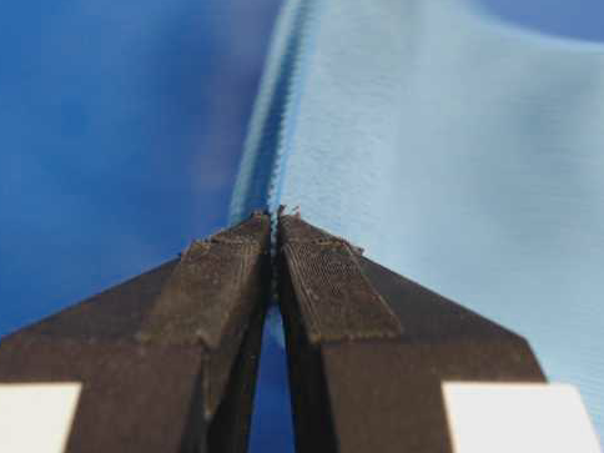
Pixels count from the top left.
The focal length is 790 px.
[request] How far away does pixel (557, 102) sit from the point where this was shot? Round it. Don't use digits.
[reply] Ten inches.
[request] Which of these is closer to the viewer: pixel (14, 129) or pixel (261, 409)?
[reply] Pixel (261, 409).
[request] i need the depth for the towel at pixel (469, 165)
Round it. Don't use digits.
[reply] Ten inches.
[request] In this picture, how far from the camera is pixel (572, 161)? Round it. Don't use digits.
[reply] Ten inches.
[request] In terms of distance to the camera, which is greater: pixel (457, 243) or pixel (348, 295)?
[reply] Pixel (457, 243).
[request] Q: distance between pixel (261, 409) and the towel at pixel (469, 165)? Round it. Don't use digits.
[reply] Four inches.
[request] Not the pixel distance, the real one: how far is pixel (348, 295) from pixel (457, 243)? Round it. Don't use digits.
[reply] Six inches.
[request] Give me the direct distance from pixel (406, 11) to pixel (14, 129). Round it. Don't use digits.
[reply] Six inches.
